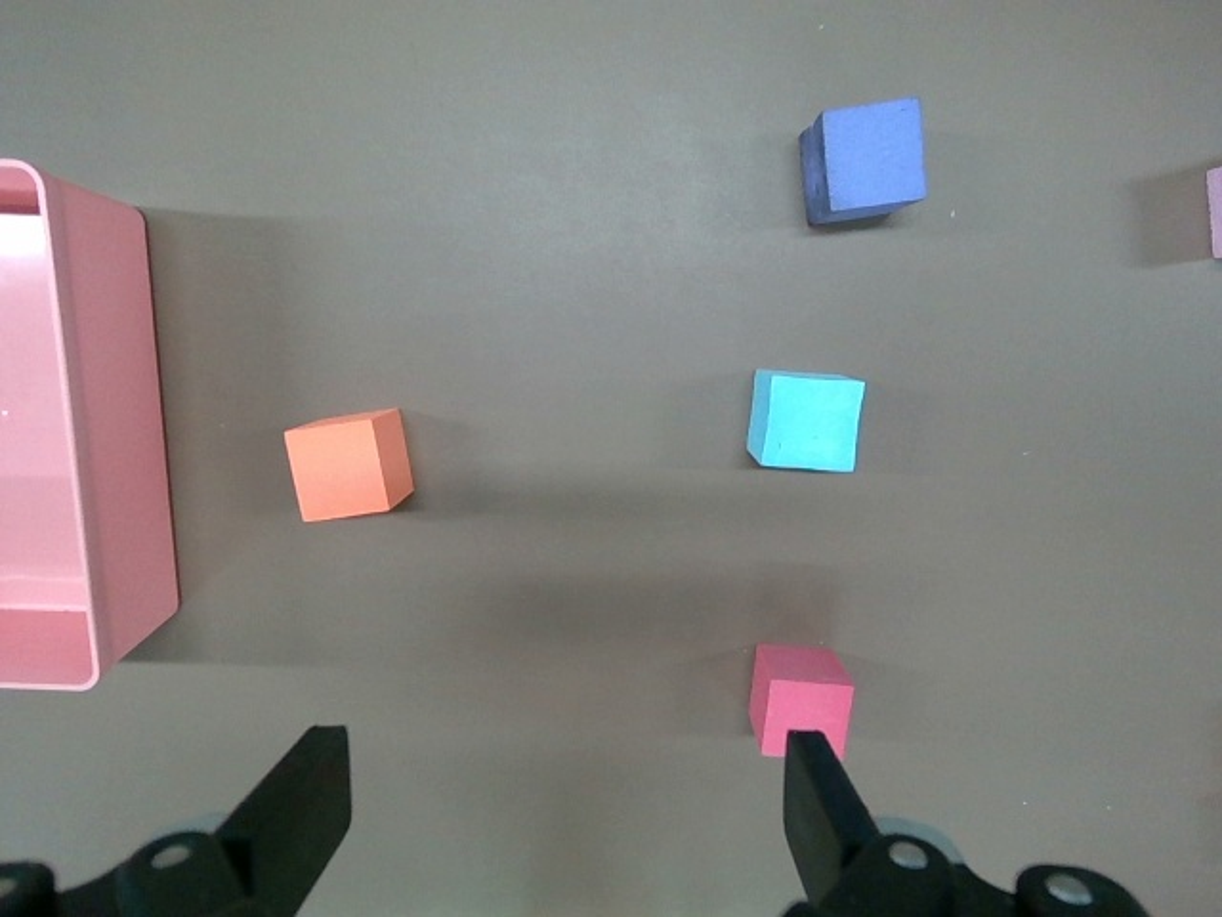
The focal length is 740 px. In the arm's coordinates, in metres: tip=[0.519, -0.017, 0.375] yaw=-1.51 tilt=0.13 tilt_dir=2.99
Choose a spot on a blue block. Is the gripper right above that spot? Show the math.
Blue block: pixel (863, 153)
Spot straight below the gripper: (617, 438)
Offset right in the image ≈ 0.153 m
Offset up in the image ≈ 0.181 m
Image right, in the arm's axes = (cos(yaw), sin(yaw)) = (cos(-1.51), sin(-1.51)) = (0.061, -0.998)
Image up, in the arm's axes = (-sin(yaw), cos(yaw)) = (0.998, 0.061)
Move = offset right × image right + offset up × image up = 0.153 × (0.061, -0.998) + 0.181 × (0.998, 0.061) = (0.190, -0.142) m
Target = tip + move = (0.519, -0.017) + (0.190, -0.142) = (0.709, -0.159) m
Distance to move = √(0.190² + (-0.142)²) = 0.237 m
Lined up (within 0.02 m)? 0.237 ≥ 0.02, so no
